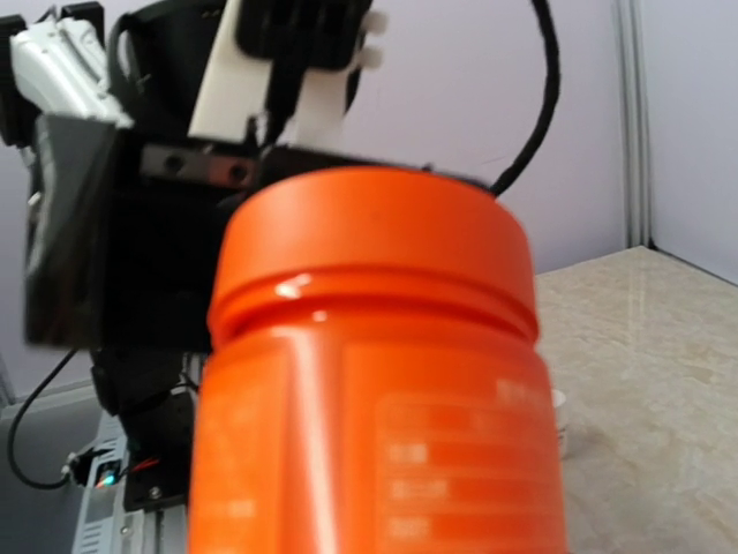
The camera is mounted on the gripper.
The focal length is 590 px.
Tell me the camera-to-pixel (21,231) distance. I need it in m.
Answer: About 0.701 meters.
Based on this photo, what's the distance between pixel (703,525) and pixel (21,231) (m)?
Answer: About 0.809 meters.
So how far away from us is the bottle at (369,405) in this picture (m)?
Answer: About 0.060 meters.
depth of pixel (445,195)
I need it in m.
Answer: About 0.075 meters.
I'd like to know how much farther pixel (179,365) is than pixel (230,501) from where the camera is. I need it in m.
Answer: About 0.493 meters.
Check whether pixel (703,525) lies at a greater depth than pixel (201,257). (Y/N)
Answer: Y.
